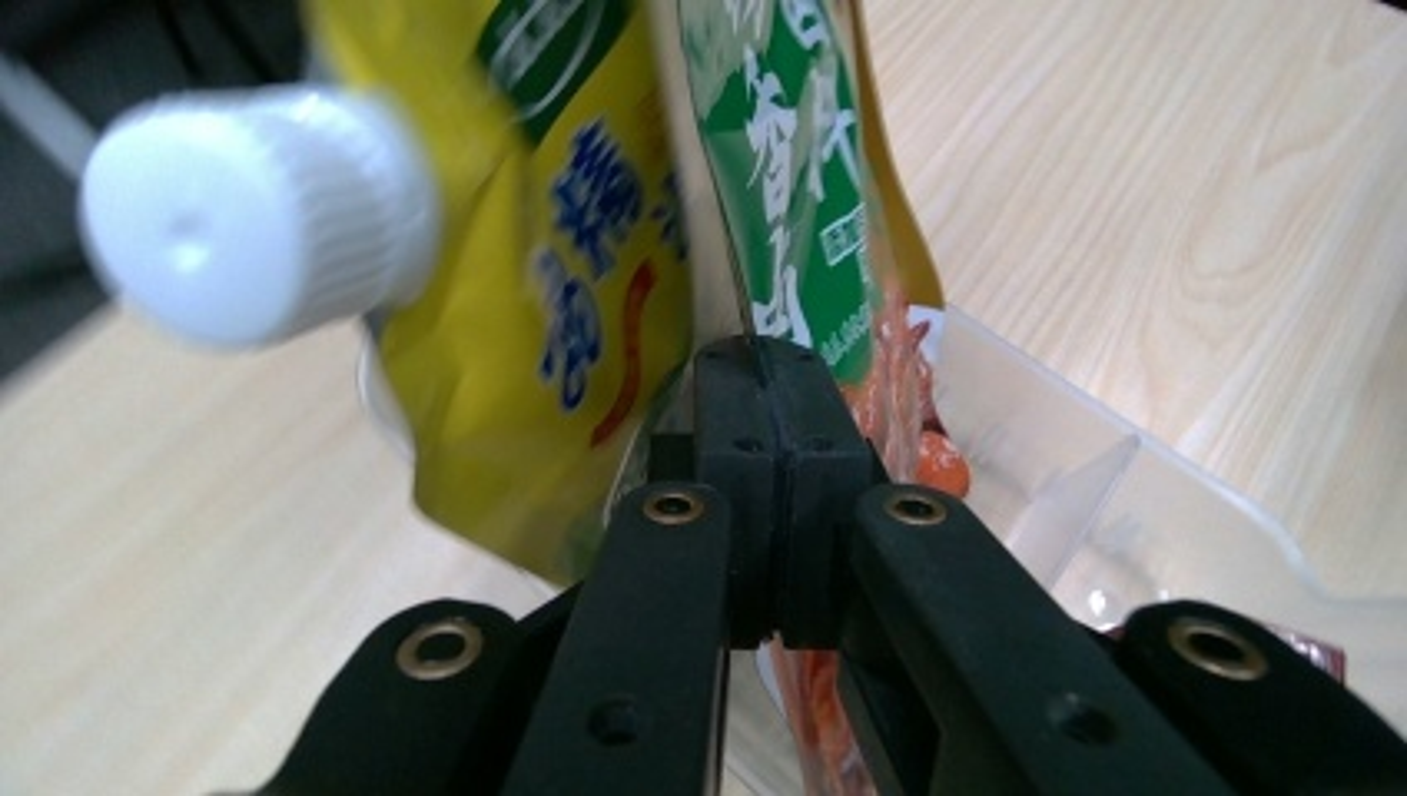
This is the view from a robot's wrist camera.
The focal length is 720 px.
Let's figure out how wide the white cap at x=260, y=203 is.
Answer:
1.9 centimeters
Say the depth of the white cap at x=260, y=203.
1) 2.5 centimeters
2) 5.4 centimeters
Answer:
2
